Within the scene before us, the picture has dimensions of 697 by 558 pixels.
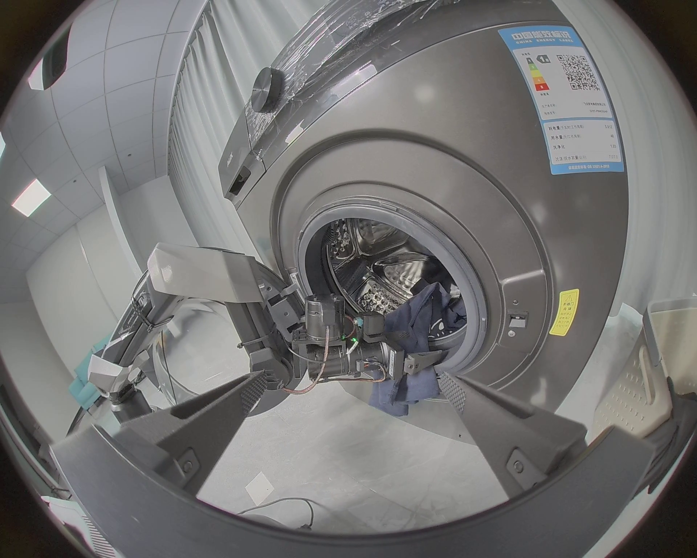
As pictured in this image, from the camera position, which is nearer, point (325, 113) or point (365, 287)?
point (325, 113)

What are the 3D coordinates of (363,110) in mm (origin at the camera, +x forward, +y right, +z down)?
(130, 12, -146)

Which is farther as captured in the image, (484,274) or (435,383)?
(435,383)

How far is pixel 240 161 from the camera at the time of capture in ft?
0.851

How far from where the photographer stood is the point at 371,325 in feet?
0.870

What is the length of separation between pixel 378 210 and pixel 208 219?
2719 mm

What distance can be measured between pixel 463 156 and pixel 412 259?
0.438m

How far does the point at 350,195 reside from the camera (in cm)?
20.6

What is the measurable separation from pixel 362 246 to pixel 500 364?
0.519 metres

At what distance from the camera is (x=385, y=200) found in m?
0.182

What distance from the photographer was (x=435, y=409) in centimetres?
32.9

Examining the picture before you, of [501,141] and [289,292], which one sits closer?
[501,141]

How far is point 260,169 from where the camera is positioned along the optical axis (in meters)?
0.253

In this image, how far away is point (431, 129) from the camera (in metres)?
0.114

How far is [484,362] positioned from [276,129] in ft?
1.302

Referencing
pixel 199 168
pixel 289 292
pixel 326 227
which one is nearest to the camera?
pixel 326 227

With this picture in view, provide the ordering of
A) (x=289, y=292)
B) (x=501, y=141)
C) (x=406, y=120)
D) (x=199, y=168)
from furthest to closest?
1. (x=199, y=168)
2. (x=289, y=292)
3. (x=406, y=120)
4. (x=501, y=141)

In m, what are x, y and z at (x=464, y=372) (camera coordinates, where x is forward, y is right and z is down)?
(0.232, 0.167, 0.137)

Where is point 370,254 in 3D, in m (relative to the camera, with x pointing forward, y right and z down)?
(0.629, 0.071, -0.080)

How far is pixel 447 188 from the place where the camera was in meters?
0.139

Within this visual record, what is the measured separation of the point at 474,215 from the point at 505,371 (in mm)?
205

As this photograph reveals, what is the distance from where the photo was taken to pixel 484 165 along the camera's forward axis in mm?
107

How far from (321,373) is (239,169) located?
14.07 inches
